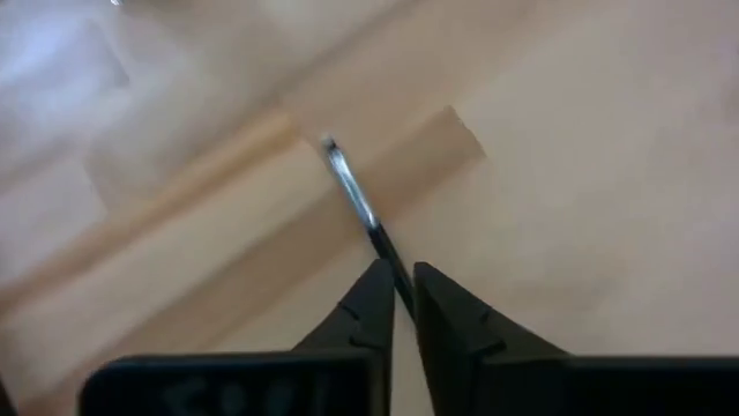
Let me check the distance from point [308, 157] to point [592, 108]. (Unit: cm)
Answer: about 10.8 cm
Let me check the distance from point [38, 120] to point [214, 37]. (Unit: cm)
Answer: about 8.2 cm
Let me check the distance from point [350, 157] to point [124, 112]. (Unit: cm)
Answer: about 9.7 cm
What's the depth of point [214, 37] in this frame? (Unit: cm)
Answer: about 15.5 cm
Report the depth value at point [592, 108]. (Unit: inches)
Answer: about 5.5 in
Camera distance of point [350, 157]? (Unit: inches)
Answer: about 5.6 in
